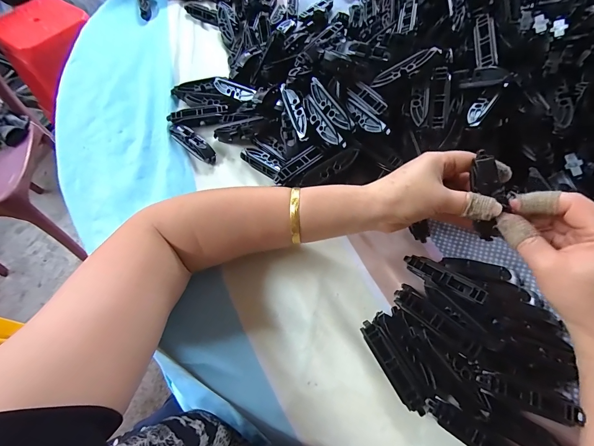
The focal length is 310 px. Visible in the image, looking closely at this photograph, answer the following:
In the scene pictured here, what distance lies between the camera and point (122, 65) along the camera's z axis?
48.4 cm

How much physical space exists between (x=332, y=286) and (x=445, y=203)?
132 millimetres

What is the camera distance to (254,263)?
0.309 meters

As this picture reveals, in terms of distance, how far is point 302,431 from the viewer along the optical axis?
0.851 feet

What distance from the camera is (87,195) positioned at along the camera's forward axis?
0.375 metres

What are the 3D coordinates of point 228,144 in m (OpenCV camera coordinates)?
(-0.089, -0.102, 0.397)

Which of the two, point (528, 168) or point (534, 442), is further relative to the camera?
point (528, 168)

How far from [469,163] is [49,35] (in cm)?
163.2

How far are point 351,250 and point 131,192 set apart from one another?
0.901 feet

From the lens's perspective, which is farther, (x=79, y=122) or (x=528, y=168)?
(x=79, y=122)

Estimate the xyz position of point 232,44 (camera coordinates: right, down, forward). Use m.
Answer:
(-0.101, -0.279, 0.480)

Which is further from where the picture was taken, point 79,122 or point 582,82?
point 79,122

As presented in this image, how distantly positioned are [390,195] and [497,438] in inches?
8.10

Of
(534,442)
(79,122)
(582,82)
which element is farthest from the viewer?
(79,122)

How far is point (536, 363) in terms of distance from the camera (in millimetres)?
257

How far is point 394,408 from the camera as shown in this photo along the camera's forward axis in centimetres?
26.2

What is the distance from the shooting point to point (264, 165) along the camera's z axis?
371 millimetres

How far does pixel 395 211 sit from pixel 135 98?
0.404m

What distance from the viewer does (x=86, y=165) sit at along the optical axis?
402mm

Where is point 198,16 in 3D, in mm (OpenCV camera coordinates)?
(-172, -358, 533)

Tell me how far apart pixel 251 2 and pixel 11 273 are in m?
1.507

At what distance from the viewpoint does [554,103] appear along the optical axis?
0.318 m

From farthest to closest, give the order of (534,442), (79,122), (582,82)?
(79,122), (582,82), (534,442)
